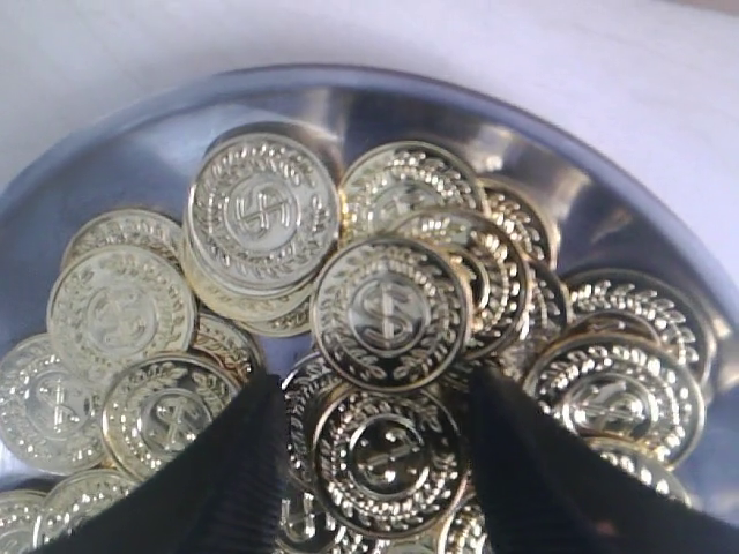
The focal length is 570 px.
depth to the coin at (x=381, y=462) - 0.112 m
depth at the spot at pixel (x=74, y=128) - 0.137 m
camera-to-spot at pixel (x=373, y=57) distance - 0.125 m
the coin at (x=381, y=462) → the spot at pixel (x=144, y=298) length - 0.064 m
